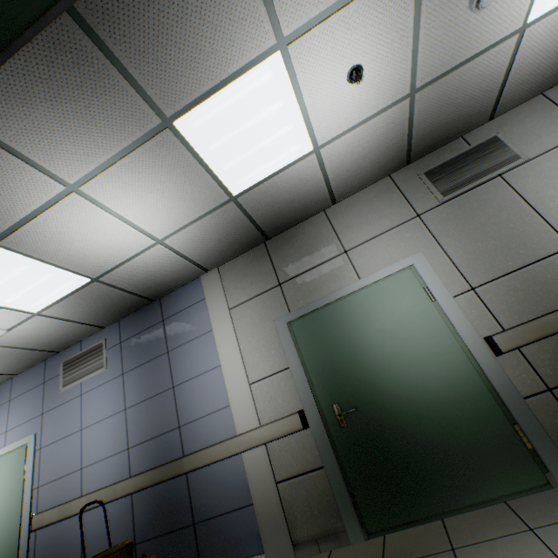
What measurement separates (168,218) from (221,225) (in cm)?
61

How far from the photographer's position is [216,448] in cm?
313

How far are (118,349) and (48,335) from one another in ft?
3.26

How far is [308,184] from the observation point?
321 cm

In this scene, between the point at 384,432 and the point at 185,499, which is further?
the point at 185,499

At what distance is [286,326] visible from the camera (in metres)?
3.35

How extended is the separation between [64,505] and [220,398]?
2.53 meters

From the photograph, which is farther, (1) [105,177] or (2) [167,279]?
(2) [167,279]

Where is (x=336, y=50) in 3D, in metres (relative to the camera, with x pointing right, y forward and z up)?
(0.44, 2.10, 1.72)

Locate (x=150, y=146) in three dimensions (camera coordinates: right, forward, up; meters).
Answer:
(-1.04, 2.26, 1.07)

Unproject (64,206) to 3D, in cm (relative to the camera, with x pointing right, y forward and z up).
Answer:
(-189, 246, 64)

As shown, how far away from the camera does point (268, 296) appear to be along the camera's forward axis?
360 centimetres

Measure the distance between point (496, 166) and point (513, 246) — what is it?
970 mm

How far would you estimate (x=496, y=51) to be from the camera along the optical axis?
2.54 metres

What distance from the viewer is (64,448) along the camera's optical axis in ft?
13.0

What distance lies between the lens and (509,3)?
2.23 meters

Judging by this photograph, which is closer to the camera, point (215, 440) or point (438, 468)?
point (438, 468)

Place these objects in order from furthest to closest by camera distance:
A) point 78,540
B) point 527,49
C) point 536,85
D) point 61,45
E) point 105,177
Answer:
point 78,540 > point 536,85 > point 527,49 > point 105,177 > point 61,45

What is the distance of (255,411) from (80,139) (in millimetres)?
2995

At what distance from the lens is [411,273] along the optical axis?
10.0ft

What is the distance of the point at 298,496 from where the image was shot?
274 cm

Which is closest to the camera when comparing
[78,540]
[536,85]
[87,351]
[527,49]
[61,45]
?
[61,45]

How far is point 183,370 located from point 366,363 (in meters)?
2.34
